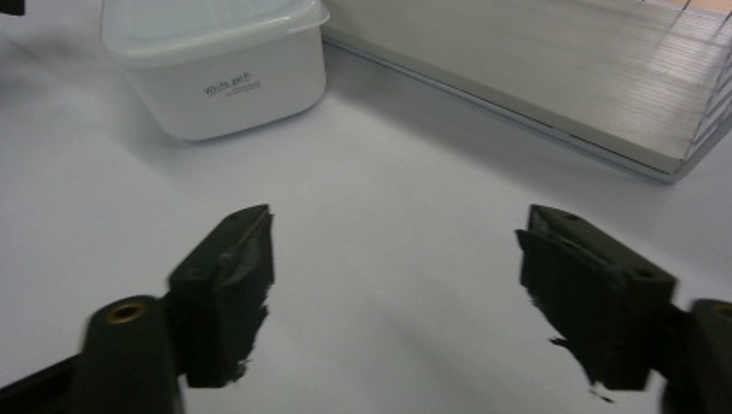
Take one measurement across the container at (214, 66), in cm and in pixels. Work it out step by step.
Real size ≈ 10.5 cm
Opposite edges: (123, 70), (325, 70)
Apparent size = 325 - 123 = 202 px
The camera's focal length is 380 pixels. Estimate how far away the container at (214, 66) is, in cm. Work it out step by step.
Depth = focal length * real size / apparent size = 380 * 10.5 / 202 = 19.8 cm
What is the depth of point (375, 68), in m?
0.26
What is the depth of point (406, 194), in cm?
19.7
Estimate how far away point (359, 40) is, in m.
0.26
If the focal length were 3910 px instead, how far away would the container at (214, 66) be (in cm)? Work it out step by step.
Depth = focal length * real size / apparent size = 3910 * 10.5 / 202 = 203.2 cm
